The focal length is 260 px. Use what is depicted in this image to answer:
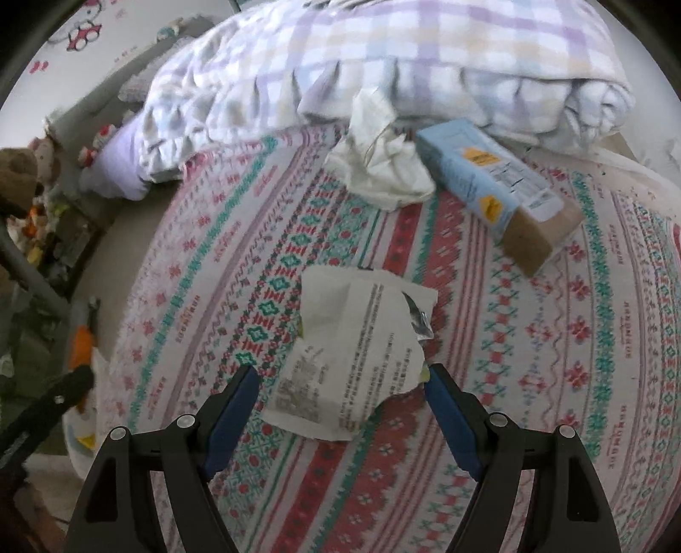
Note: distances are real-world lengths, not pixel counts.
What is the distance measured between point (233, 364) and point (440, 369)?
0.392 feet

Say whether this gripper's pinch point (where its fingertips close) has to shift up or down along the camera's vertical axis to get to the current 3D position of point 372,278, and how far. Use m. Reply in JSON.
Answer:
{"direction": "up", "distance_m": 0.048}

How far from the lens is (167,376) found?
15.9cm

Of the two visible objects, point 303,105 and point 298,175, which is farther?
point 298,175

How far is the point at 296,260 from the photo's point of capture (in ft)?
0.563

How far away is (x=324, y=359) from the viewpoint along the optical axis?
12.8cm

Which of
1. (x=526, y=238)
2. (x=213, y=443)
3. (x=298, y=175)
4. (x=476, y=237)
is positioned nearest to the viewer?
(x=213, y=443)

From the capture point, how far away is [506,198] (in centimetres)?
11.3

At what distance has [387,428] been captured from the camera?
4.62 inches

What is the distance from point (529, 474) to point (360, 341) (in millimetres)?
118

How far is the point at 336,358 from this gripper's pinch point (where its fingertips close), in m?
0.010

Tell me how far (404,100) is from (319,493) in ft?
0.852

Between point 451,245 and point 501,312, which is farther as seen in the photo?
point 451,245

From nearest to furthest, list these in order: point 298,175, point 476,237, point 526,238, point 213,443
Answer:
1. point 213,443
2. point 526,238
3. point 476,237
4. point 298,175

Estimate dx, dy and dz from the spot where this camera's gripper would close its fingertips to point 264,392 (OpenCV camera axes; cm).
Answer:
(-4.6, 1.7, 1.0)

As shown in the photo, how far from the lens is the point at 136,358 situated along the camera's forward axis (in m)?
0.174

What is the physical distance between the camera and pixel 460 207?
0.522 feet

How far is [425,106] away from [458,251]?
0.384 feet

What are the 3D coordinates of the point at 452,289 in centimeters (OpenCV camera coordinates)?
(6.1, -0.6, 13.9)

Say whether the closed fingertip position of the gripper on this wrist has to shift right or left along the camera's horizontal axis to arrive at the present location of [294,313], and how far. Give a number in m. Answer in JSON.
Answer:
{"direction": "left", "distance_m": 0.030}

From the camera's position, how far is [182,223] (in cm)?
22.9

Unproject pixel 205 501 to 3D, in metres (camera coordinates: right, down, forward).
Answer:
(-0.031, 0.045, 0.040)

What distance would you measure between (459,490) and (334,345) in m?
0.100

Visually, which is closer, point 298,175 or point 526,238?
point 526,238

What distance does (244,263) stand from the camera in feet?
0.597

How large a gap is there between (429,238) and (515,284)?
6.0 cm

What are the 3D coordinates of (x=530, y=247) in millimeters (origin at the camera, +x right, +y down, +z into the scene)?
(101, -28, 113)
